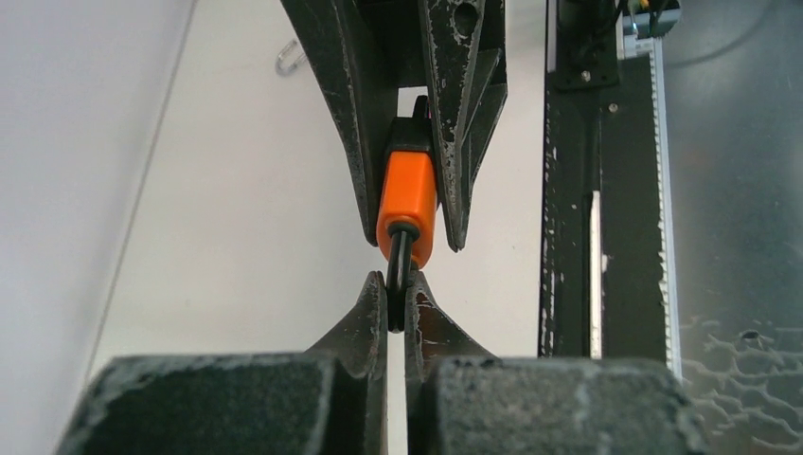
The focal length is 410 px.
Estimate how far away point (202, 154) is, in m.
0.717
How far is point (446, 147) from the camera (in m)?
0.140
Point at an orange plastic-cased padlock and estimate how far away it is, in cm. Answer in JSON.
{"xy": [408, 206], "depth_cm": 13.5}
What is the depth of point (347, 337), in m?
0.084
